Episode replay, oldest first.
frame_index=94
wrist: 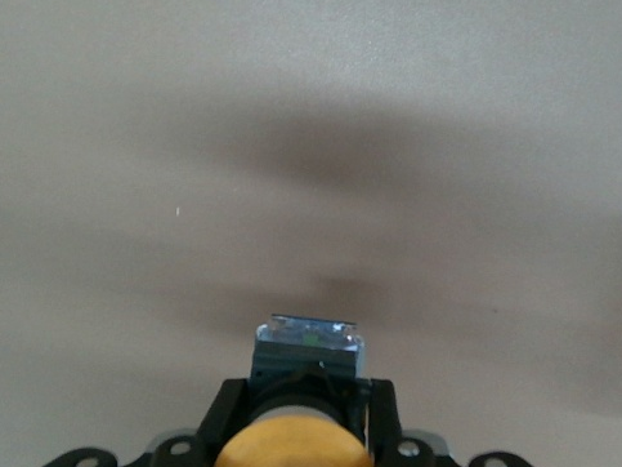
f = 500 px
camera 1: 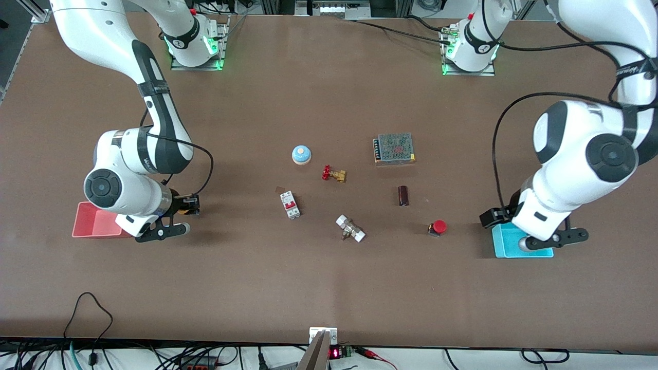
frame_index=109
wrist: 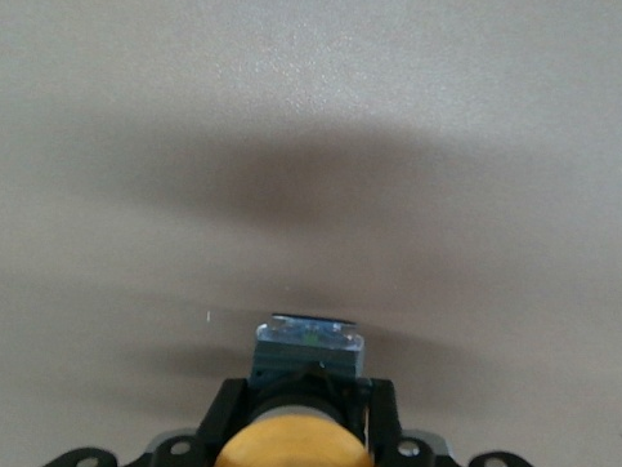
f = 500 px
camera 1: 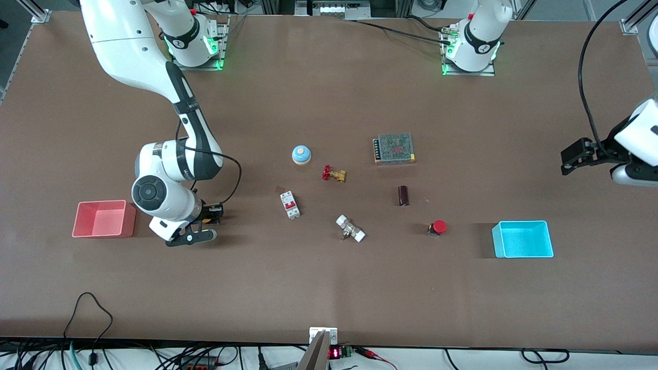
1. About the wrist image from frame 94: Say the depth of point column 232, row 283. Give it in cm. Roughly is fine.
26 centimetres.
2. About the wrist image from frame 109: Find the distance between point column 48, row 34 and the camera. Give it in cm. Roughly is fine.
17 centimetres.
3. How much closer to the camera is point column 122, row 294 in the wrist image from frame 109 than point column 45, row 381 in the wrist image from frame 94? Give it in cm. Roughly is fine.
10 centimetres.
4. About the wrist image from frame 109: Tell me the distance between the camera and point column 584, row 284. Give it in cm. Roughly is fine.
18 centimetres.
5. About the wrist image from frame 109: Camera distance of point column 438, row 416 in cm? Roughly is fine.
20 centimetres.
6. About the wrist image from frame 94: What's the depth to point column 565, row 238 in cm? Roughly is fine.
24 centimetres.
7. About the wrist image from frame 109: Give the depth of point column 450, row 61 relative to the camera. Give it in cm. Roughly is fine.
17 centimetres.
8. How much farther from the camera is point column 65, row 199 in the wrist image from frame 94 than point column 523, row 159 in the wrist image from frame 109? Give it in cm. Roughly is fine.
9 centimetres.
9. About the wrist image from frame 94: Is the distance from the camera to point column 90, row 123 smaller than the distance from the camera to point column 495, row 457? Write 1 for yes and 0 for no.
0
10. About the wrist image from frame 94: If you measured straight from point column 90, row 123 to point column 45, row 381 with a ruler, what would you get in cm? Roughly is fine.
15 centimetres.
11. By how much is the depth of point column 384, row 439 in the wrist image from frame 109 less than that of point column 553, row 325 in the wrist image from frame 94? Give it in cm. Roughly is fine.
13 centimetres.
